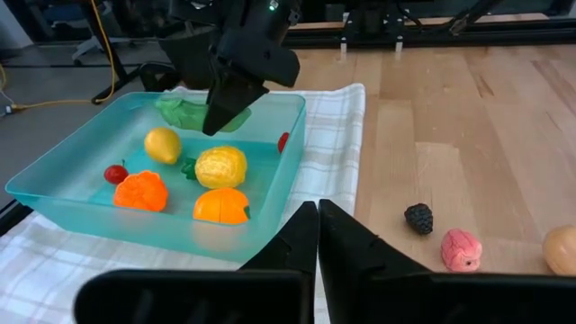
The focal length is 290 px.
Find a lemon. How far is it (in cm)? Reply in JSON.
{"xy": [163, 145], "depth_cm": 34.8}
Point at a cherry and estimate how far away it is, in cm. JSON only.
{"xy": [117, 172], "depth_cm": 34.1}
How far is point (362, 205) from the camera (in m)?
0.291
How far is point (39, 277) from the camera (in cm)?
26.6
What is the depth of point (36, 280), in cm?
26.4
